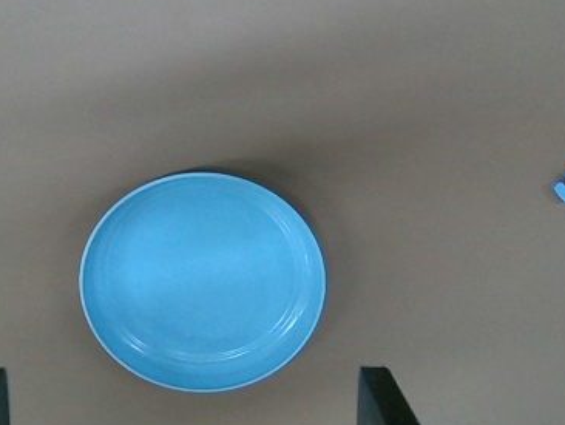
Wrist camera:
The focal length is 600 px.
Prompt: Robot, is the blue plate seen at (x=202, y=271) under 30 inches from your finger tips? Reply YES or NO.
Response: YES

